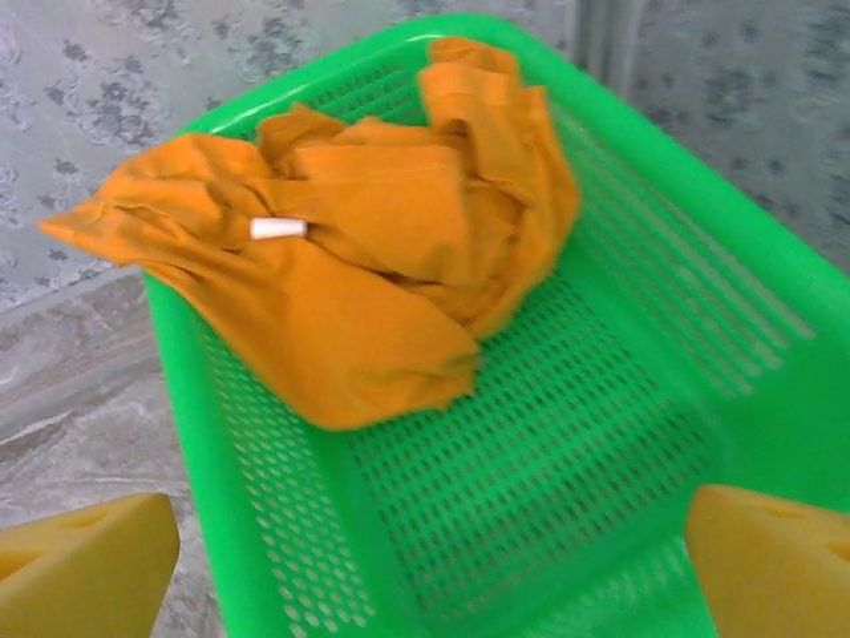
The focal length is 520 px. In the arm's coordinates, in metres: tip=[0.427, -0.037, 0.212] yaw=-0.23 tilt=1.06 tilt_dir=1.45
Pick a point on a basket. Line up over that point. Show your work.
Basket: at (678, 362)
Going straight down, the gripper lands at: (509, 614)
Gap right in the image ≈ 0.105 m
Gap up in the image ≈ 0.116 m
Image right, in the arm's axes = (cos(yaw), sin(yaw)) = (cos(-0.23), sin(-0.23)) = (0.974, -0.228)
Image up, in the arm's axes = (-sin(yaw), cos(yaw)) = (0.228, 0.974)
Move = gap right · image right + gap up · image up = 0.105 · (0.974, -0.228) + 0.116 · (0.228, 0.974) = (0.129, 0.089) m
Target = tip + move = (0.427, -0.037) + (0.129, 0.089) = (0.556, 0.052) m
Distance to move = √(0.129² + 0.089²) = 0.157 m
Lined up before the move (within 0.02 m)? 0.157 ≥ 0.02, so no
